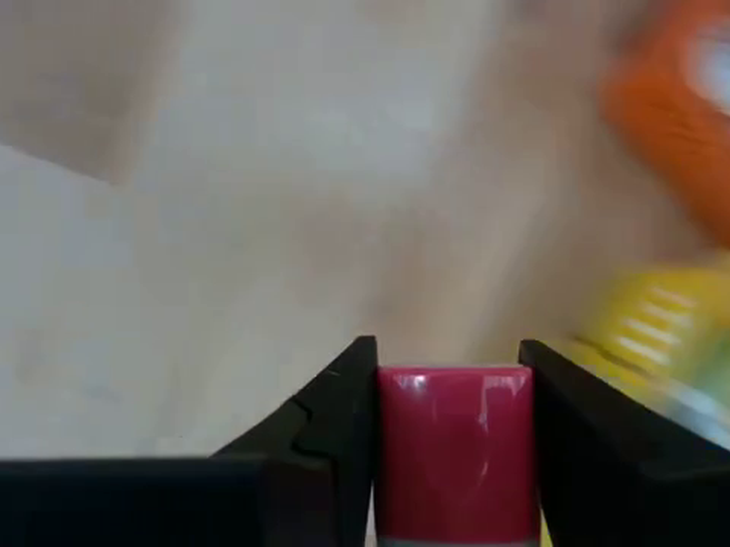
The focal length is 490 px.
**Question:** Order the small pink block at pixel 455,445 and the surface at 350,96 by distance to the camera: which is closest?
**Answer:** The small pink block at pixel 455,445

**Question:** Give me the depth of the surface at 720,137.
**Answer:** About 15.4 cm

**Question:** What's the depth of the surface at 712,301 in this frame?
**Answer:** About 15.1 cm

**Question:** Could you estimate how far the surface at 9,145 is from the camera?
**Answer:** About 14.5 cm

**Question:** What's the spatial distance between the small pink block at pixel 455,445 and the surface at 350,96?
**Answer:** About 11.7 cm

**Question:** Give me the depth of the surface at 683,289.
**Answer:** About 16.8 cm

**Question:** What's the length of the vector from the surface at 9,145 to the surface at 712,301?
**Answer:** About 21.6 cm

